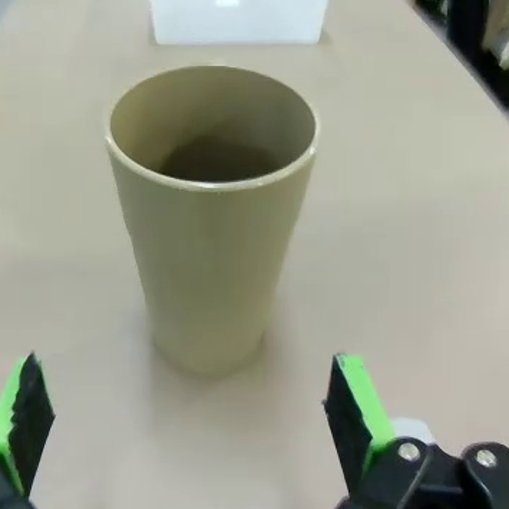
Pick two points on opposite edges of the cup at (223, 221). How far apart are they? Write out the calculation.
True size ≈ 7.5 cm
Opposite edges: (118, 191), (289, 241)
Apparent size = sqrt((289 - 118)^2 + (241 - 191)^2) = 178 px
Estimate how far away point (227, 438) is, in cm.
26.5
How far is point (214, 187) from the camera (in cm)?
17.9
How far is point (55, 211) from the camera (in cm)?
39.2
